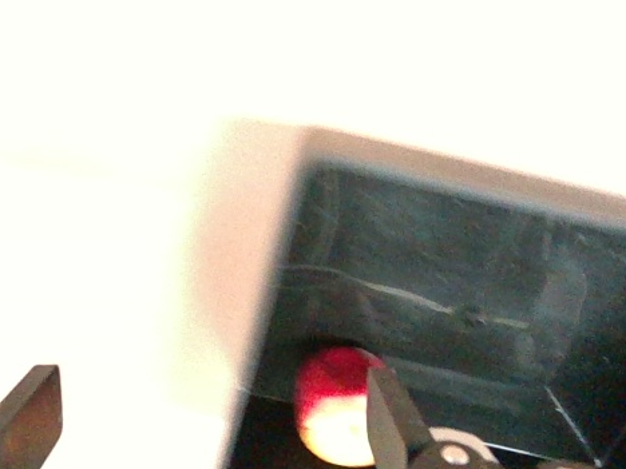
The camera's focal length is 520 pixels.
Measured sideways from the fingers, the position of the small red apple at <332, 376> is 6.9 centimeters right.
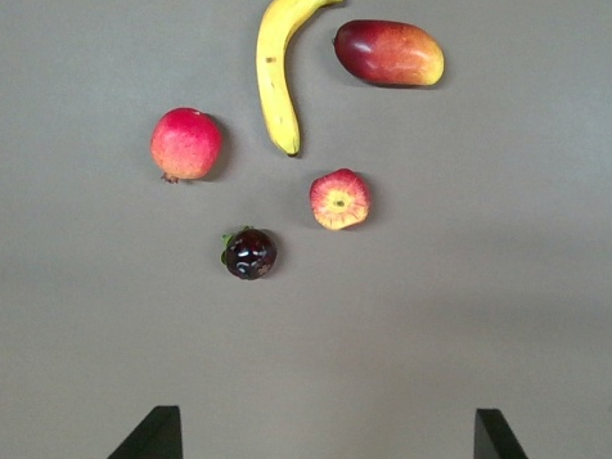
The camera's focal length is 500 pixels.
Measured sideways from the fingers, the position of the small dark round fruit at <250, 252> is 11.6 centimeters left.
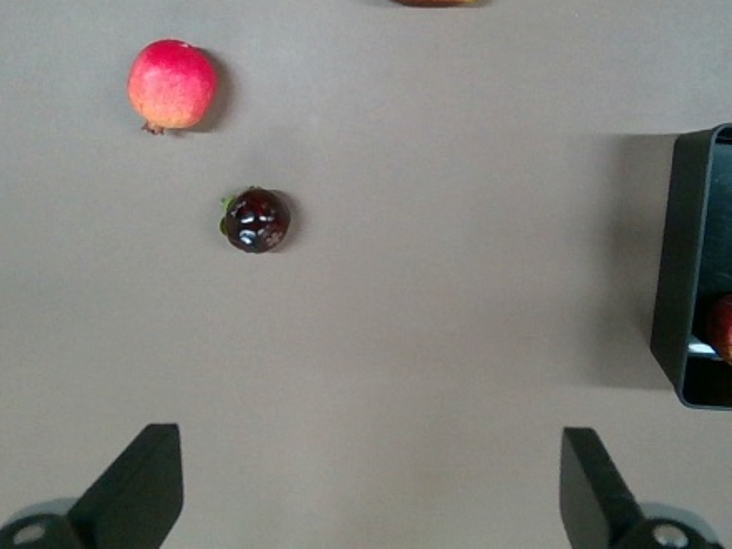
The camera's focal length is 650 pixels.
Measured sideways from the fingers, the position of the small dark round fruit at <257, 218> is 13.1 centimeters left.
